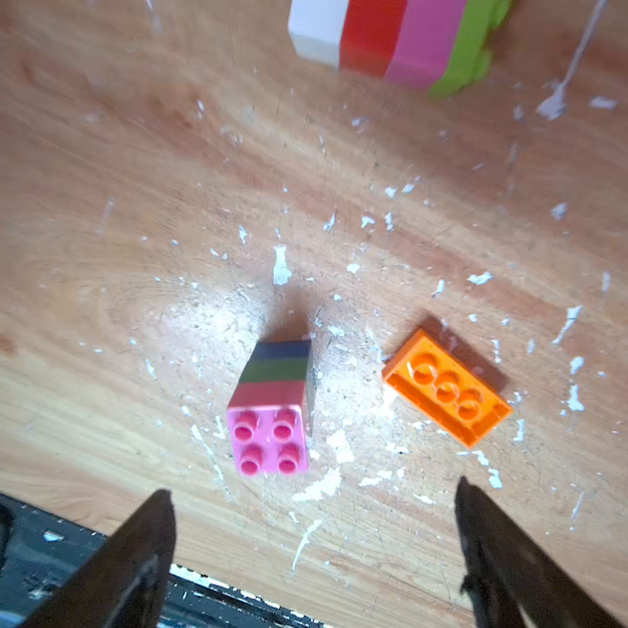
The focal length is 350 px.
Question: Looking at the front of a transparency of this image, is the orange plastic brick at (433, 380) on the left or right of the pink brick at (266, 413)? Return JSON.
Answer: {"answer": "right"}

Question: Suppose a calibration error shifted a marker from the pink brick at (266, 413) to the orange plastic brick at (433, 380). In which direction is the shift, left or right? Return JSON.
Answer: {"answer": "right"}

